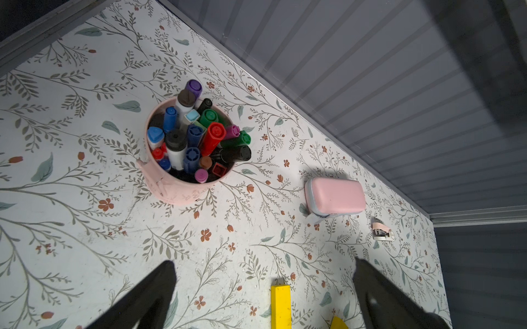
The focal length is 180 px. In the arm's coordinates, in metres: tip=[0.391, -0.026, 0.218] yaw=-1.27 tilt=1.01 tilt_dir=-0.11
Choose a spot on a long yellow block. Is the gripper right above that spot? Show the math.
Long yellow block: at (280, 291)
Spot straight below the gripper: (184, 259)
Offset right in the image ≈ 0.147 m
Offset up in the image ≈ -0.046 m
Image right, in the arm's axes = (cos(yaw), sin(yaw)) = (cos(-1.27), sin(-1.27)) = (0.296, -0.955)
Image up, in the arm's axes = (-sin(yaw), cos(yaw)) = (0.955, 0.296)
Move = offset right × image right + offset up × image up = 0.147 × (0.296, -0.955) + (-0.046) × (0.955, 0.296) = (0.000, -0.154) m
Goal = tip + move = (0.391, -0.026) + (0.000, -0.154) = (0.391, -0.180) m
Distance to move = √(0.000² + (-0.154)²) = 0.154 m
Lined up (within 0.02 m)? 0.154 ≥ 0.02, so no
